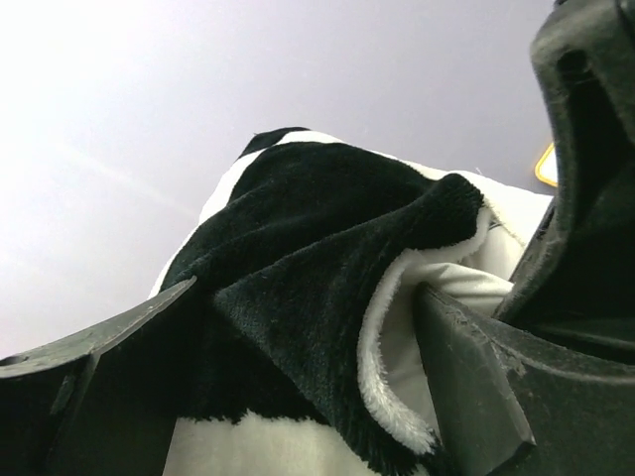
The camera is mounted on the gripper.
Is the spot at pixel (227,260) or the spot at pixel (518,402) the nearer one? The spot at pixel (518,402).
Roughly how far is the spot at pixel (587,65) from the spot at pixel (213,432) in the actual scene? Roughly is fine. Roughly 13 cm.
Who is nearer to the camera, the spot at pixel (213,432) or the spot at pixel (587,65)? The spot at pixel (587,65).
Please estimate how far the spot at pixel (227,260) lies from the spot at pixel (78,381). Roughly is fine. Roughly 7 cm.
